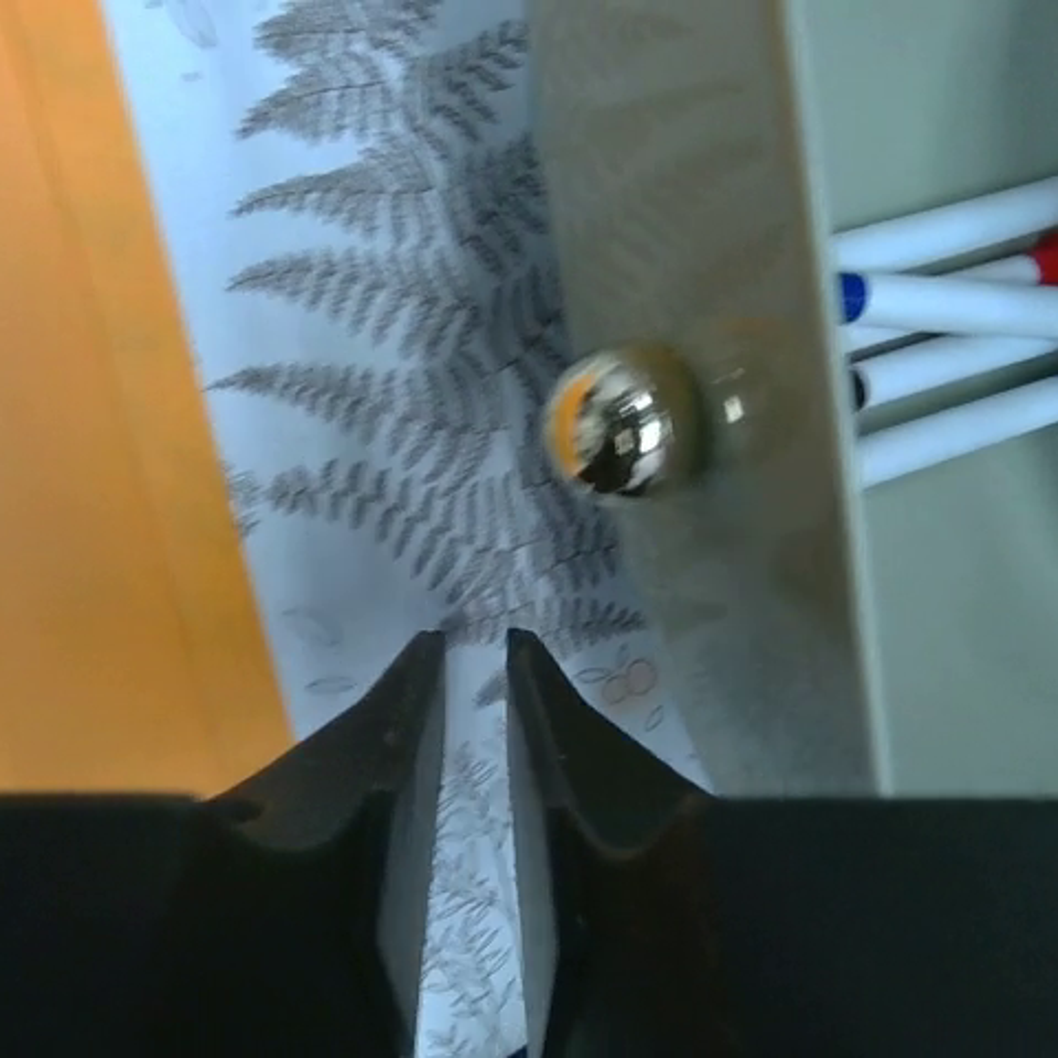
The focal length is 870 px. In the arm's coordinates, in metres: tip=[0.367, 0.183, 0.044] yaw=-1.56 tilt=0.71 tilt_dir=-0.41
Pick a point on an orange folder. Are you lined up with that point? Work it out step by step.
Orange folder: at (12, 594)
Spot straight below the gripper: (425, 597)
Gap right in the image ≈ -0.076 m
Gap up in the image ≈ 0.008 m
Image right, in the arm's axes = (cos(yaw), sin(yaw)) = (cos(-1.56), sin(-1.56)) = (0.011, -1.000)
Image up, in the arm's axes = (-sin(yaw), cos(yaw)) = (1.000, 0.011)
Move = gap right × image right + gap up × image up = -0.076 × (0.011, -1.000) + 0.008 × (1.000, 0.011) = (0.007, 0.076) m
Target = tip + move = (0.367, 0.183) + (0.007, 0.076) = (0.374, 0.259) m
Distance to move = √(0.007² + 0.076²) = 0.076 m
Lined up (within 0.02 m)? 0.076 ≥ 0.02, so no
